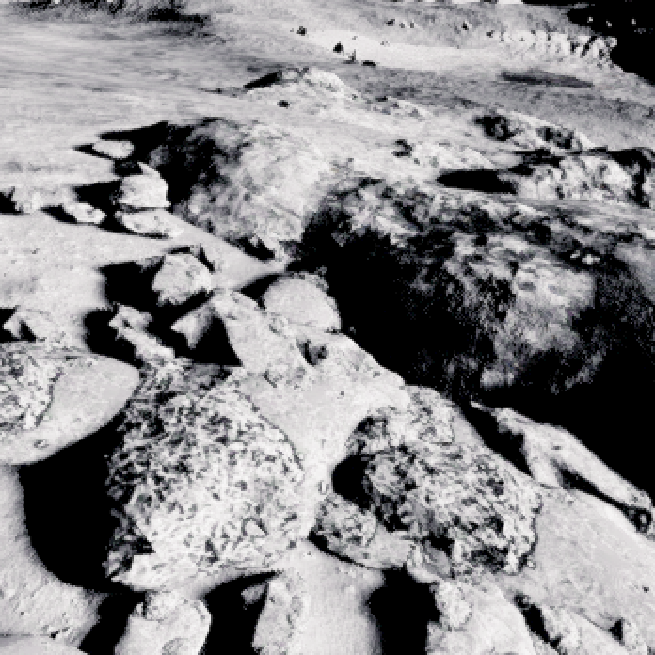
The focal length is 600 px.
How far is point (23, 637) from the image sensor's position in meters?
3.20

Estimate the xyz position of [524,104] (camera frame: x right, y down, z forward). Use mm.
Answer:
(16347, -18393, 49132)

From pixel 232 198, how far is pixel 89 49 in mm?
85816

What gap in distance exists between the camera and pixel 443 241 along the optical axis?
874cm

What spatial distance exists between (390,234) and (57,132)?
22.1ft

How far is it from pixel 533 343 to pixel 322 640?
13.9 ft

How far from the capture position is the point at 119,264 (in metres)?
7.33

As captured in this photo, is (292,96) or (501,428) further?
(292,96)

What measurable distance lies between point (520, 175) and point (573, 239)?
9801 mm

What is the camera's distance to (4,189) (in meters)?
7.84

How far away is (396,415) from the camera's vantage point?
227 inches

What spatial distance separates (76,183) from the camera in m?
9.22

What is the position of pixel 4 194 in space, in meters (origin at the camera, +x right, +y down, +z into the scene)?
(-4.01, -1.66, 7.78)

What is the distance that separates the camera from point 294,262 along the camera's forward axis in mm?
9003

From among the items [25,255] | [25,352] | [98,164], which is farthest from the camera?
[98,164]

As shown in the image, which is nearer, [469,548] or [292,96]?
[469,548]

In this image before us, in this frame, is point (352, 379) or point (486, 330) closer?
point (352, 379)

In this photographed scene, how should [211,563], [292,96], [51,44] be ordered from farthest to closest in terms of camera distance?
[51,44]
[292,96]
[211,563]

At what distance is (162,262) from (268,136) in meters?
5.07

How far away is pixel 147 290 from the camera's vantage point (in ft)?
22.1

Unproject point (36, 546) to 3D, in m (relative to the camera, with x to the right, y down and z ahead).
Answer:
(-1.78, 1.35, 3.80)

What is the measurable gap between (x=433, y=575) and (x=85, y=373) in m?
3.12

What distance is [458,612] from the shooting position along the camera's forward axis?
4016 millimetres
